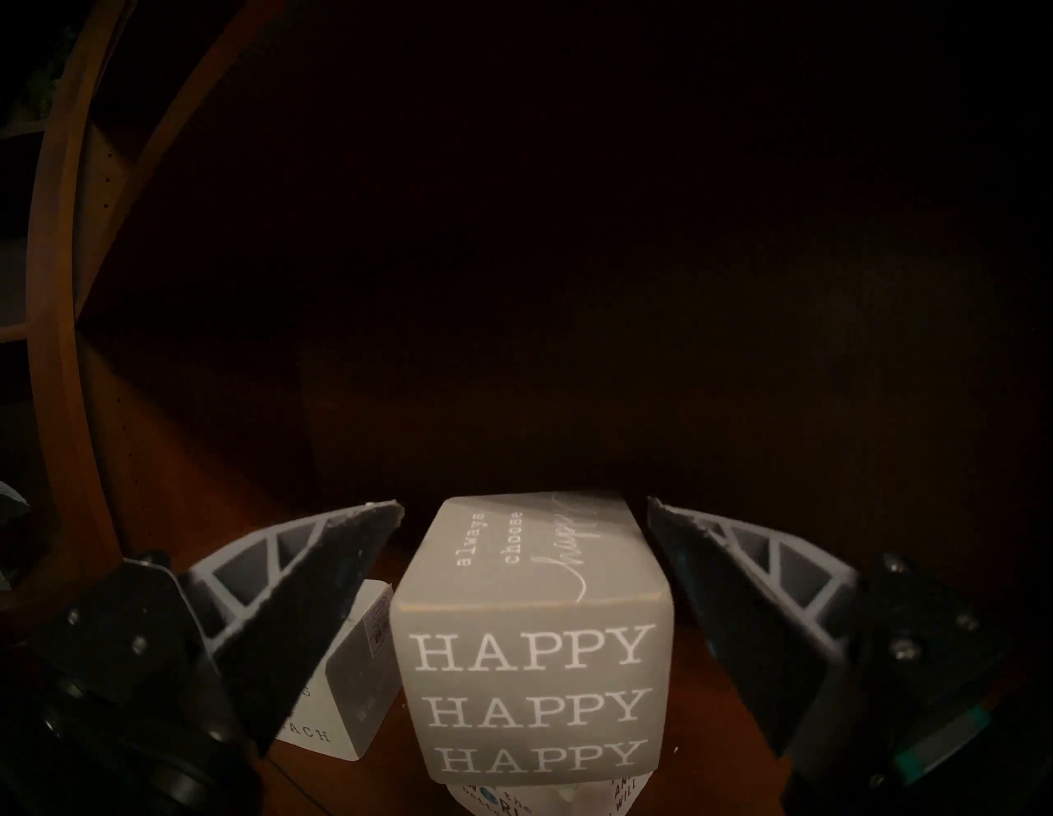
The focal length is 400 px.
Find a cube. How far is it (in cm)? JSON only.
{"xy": [532, 610], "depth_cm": 9.9}
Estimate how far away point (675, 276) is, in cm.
28.4
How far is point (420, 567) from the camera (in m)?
0.118
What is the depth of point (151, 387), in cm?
39.9
